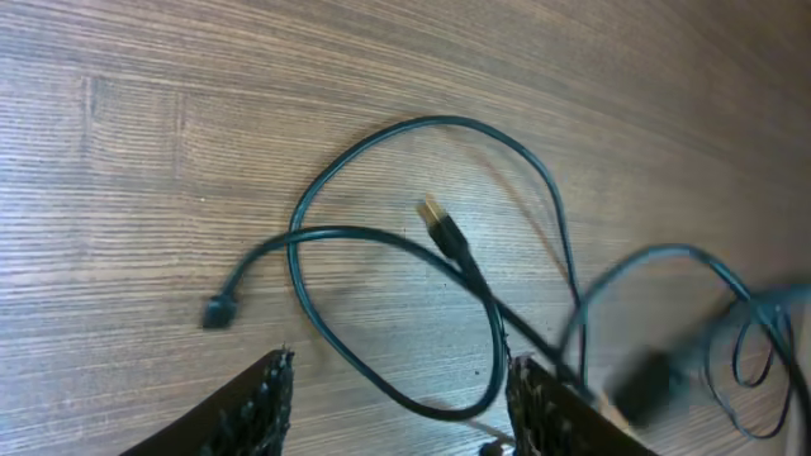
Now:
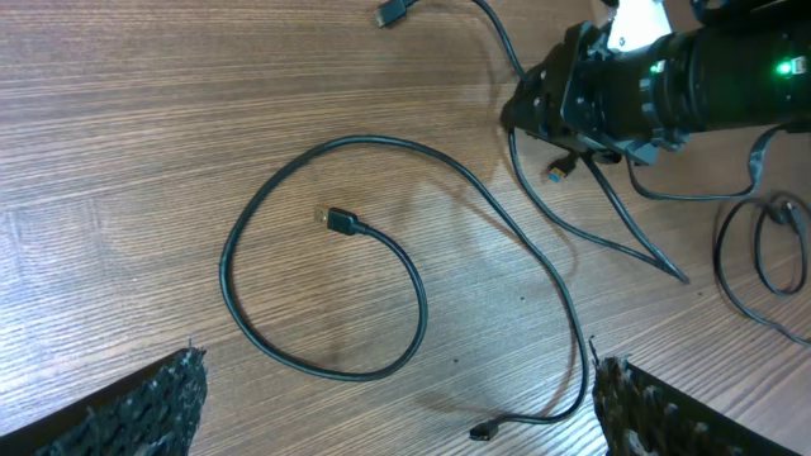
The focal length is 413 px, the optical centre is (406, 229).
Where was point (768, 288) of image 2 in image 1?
[735, 376]
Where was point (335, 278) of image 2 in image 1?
[397, 259]
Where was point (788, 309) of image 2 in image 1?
[742, 399]
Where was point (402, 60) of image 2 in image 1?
[524, 54]
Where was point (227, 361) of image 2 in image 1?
[270, 316]
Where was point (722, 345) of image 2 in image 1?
[686, 417]
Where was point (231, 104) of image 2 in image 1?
[353, 39]
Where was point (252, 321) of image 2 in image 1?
[307, 280]
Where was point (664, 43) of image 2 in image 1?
moved
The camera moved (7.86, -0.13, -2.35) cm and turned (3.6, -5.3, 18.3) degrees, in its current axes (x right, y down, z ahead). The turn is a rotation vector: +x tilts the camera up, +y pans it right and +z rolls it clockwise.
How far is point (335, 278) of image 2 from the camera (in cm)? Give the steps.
In image 1: (397, 259)
Lens distortion: small
Without the rotation = (397, 259) rotated by (-3.6, 5.3, -18.3) degrees = (449, 280)
Parallax in x = 449 - 335 = 114 px
Pixels from centre = 449 - 406 = 43 px
Depth = (focal length * move right - pixels from centre * move ahead) / parallax = (413 * 7.86 - 43 * (-2.35)) / 114 = (3246.18 - (-101.05)) / 114 = 3347.23 / 114 = 29.4 cm
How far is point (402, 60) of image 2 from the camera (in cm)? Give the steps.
In image 1: (524, 54)
Lens distortion: small
Without the rotation = (524, 54) rotated by (-3.6, 5.3, -18.3) degrees = (504, 46)
Parallax in x = 504 - 402 = 102 px
Pixels from centre = 504 - 406 = 98 px
Depth = (focal length * move right - pixels from centre * move ahead) / parallax = (413 * 7.86 - 98 * (-2.35)) / 102 = (3246.18 - (-230.3)) / 102 = 3476.48 / 102 = 34.1 cm
